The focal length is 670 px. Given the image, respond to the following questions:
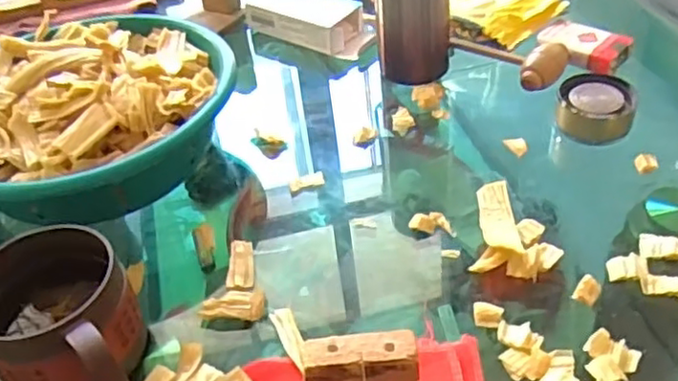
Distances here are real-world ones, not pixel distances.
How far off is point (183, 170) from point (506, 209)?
27.4 centimetres

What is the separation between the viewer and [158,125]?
21.58 inches

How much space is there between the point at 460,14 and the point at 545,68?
0.129 meters

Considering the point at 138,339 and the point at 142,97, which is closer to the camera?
the point at 138,339

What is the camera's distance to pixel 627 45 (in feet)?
2.196

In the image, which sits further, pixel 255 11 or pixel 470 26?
pixel 255 11

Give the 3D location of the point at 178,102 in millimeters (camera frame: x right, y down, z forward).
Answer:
(-132, -72, 555)

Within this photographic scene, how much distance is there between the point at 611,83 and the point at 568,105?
1.78 inches

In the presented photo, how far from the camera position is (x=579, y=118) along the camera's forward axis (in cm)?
58.6

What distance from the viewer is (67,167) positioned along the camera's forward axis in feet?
1.697

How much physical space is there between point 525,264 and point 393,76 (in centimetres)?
28.9

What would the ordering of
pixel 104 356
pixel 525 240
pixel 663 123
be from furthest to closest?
pixel 663 123 → pixel 525 240 → pixel 104 356

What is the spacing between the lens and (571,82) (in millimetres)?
601

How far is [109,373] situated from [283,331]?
0.119 meters

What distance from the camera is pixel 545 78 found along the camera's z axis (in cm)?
63.7

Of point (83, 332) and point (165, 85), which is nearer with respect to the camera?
point (83, 332)

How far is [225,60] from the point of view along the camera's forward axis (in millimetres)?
605

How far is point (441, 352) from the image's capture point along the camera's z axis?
1.412ft

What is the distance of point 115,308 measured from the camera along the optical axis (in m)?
0.435

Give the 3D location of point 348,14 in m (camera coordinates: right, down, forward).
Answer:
(0.011, -0.198, 0.754)

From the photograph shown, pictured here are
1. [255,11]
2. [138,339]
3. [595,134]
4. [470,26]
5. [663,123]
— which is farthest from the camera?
[663,123]

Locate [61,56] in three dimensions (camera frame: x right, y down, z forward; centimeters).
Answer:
(-25.2, -12.2, 61.8)

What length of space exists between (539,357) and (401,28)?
0.369m
